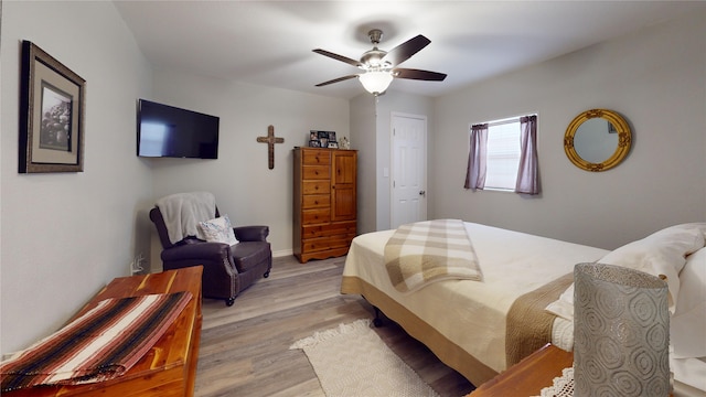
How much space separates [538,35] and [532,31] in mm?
136

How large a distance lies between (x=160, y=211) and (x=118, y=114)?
0.95 m

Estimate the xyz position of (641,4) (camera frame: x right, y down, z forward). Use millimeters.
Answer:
(2242, -1505, 2025)

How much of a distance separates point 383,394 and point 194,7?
9.97 ft

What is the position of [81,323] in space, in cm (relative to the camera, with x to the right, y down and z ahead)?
(-121, 56, 116)

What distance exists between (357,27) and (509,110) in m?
2.36

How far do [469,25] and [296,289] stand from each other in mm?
3110

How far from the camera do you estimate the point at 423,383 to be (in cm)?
159

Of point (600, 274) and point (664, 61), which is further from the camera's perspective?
point (664, 61)

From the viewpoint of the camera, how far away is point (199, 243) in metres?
2.68

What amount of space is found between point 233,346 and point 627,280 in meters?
2.23

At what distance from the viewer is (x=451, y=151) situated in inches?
168

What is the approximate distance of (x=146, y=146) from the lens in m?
2.70

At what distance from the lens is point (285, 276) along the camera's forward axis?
10.9ft

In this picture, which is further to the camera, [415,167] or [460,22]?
[415,167]

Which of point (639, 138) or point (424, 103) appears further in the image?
point (424, 103)

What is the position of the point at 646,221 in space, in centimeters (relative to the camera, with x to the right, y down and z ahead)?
(270, 21, 239)

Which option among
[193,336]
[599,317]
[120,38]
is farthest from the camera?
[120,38]

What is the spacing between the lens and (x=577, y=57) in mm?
2771

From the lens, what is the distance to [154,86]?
3199 mm

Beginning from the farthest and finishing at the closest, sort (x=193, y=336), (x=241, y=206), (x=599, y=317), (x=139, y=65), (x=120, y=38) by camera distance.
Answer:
(x=241, y=206)
(x=139, y=65)
(x=120, y=38)
(x=193, y=336)
(x=599, y=317)

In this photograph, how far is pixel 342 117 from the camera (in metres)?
4.57

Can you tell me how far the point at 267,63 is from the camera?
10.1 feet
